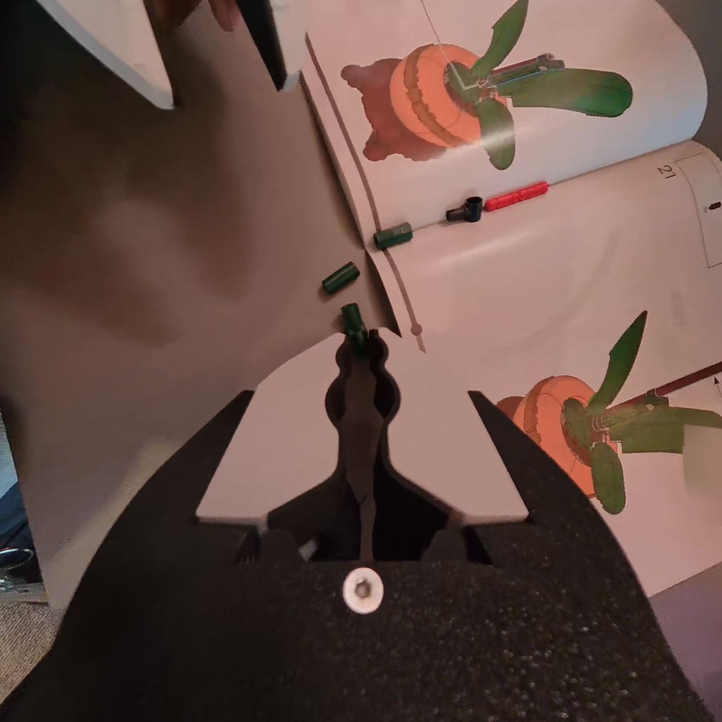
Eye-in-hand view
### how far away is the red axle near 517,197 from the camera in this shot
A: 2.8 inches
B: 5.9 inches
B: 5.9 inches

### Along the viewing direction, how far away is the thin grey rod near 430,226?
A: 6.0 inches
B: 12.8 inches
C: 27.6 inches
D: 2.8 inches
A: 6.0 inches

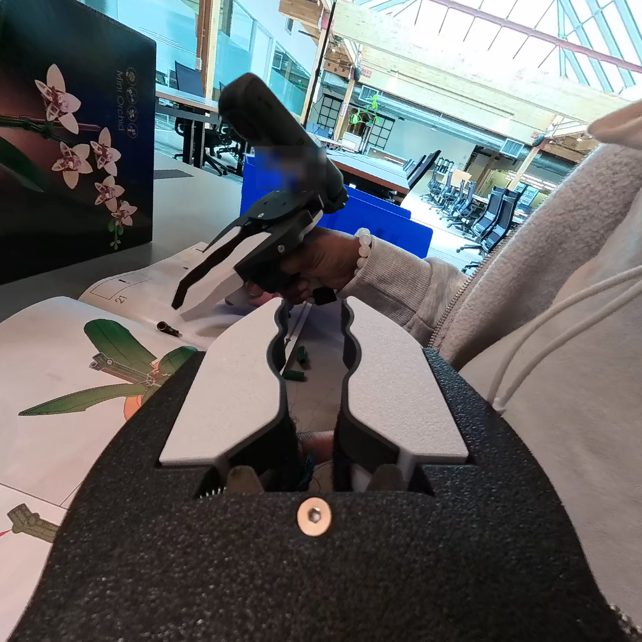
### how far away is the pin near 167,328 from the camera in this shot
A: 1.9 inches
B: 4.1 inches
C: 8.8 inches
C: 8.8 inches

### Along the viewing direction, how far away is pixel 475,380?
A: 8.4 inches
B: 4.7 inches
A: 8.4 inches

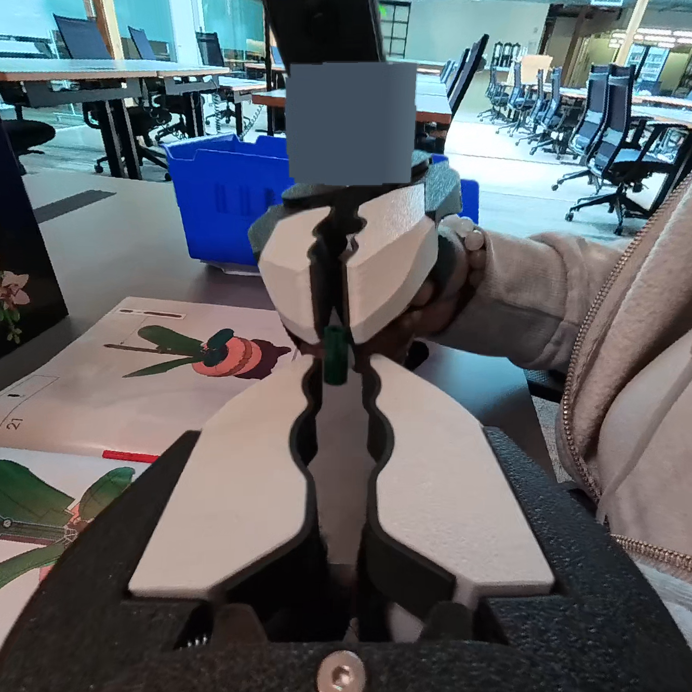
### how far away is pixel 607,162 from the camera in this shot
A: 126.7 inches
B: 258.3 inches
A: 126.7 inches

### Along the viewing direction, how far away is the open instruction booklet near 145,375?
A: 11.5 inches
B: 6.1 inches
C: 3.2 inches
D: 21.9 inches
A: 11.5 inches

